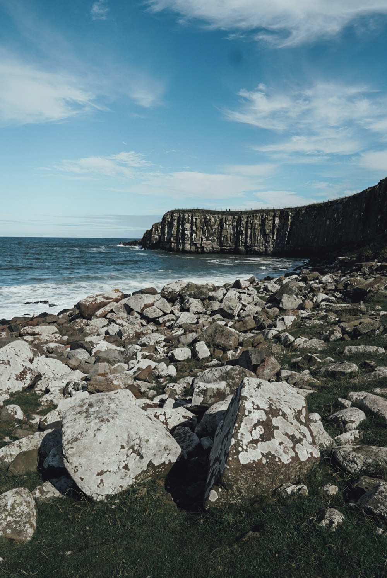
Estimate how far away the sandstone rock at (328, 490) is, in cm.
473.0
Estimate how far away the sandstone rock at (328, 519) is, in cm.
421.5
